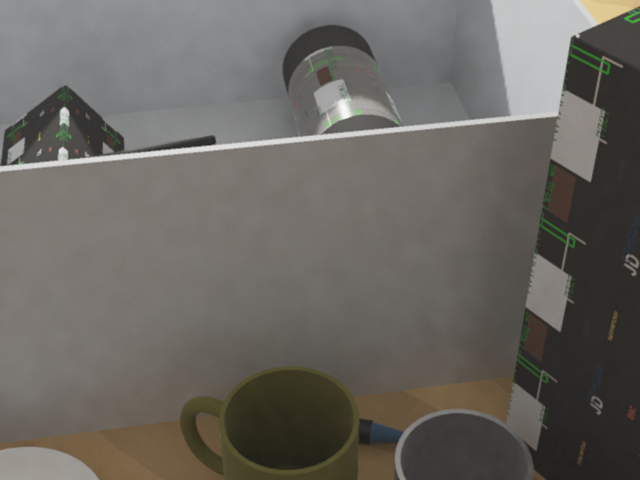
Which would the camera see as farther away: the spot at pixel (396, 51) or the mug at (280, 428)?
The spot at pixel (396, 51).
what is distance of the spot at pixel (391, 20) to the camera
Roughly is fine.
0.99 metres.
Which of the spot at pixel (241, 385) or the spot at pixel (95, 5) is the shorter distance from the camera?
The spot at pixel (241, 385).
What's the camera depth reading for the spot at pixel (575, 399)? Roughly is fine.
0.61 metres.
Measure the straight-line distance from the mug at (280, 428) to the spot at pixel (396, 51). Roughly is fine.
0.48 metres.
